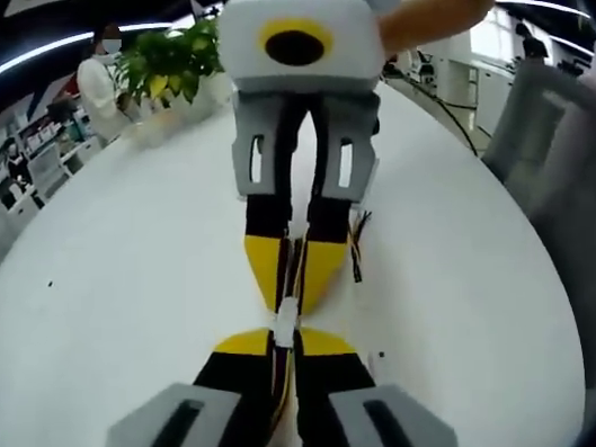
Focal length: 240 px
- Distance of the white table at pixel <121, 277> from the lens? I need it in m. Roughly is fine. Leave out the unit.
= 0.19
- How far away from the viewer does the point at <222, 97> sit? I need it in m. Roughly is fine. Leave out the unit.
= 0.56
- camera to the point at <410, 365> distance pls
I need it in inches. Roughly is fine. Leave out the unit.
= 4
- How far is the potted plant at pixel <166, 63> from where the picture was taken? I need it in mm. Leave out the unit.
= 416
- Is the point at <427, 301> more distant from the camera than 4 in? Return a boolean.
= True
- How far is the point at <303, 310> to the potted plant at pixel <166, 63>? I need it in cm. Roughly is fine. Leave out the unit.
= 62
